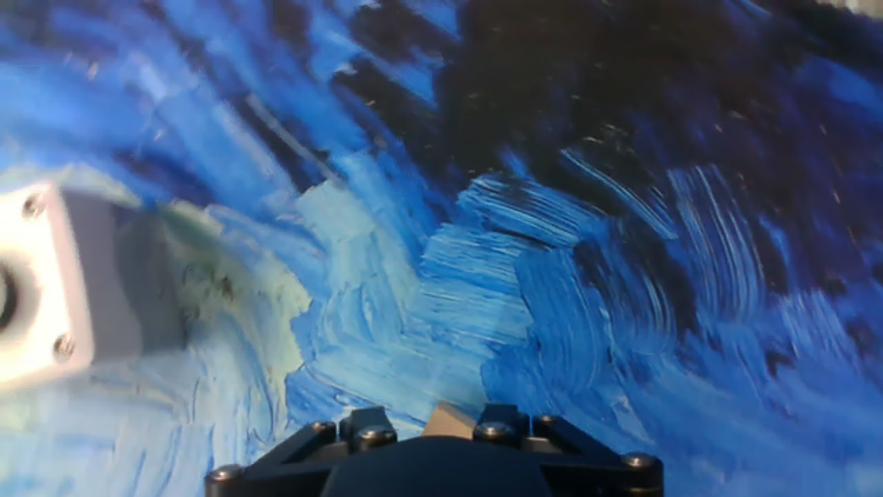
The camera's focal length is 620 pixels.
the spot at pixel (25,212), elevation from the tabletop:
6.9 centimetres
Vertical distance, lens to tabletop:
27.9 centimetres
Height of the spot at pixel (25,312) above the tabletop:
7.0 centimetres
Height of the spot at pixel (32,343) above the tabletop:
7.0 centimetres
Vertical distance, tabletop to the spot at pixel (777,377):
0.0 centimetres
